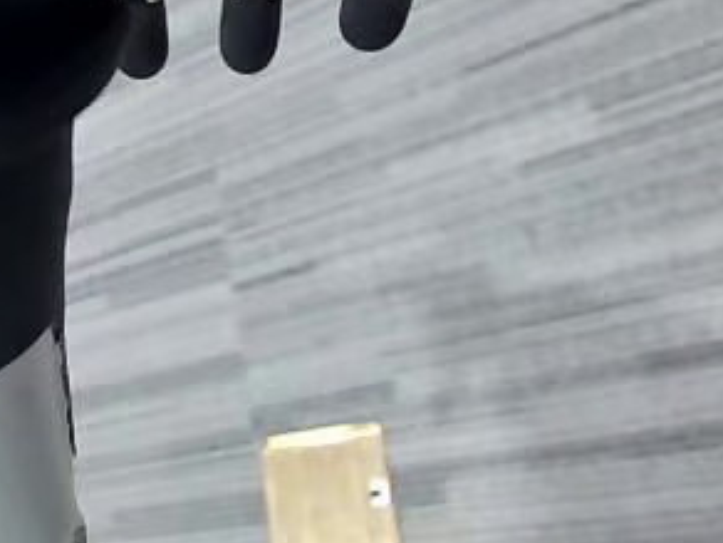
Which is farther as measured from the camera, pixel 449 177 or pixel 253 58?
pixel 449 177

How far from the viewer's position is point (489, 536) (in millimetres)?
624

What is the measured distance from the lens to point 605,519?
0.606 m

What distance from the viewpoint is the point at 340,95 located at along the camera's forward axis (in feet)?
2.437

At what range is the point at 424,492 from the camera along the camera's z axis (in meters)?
0.644

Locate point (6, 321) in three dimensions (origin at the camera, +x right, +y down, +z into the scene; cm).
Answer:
(-2.9, 0.4, 5.8)

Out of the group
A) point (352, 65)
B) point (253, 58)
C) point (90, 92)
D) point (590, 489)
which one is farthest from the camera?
point (352, 65)

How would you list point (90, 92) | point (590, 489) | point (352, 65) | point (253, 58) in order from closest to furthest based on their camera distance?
point (90, 92) → point (253, 58) → point (590, 489) → point (352, 65)

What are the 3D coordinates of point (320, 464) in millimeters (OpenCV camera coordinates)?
(-38, 166, 672)

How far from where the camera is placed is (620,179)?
65.1 centimetres

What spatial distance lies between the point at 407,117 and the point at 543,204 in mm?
145

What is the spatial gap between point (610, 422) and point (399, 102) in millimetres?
320

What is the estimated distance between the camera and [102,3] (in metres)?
0.058

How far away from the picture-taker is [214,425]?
2.345 feet

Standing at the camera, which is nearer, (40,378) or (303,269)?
(40,378)

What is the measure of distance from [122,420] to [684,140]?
0.562m

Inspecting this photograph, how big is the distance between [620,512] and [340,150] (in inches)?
14.56

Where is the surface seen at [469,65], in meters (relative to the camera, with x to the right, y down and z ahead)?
(0.095, -0.189, 0.709)

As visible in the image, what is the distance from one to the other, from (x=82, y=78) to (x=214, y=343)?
27.32 inches

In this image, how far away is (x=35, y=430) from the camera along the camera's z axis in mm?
66

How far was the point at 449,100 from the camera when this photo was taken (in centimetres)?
70.8

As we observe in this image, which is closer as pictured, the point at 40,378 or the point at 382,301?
the point at 40,378

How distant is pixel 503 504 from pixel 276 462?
7.48 inches
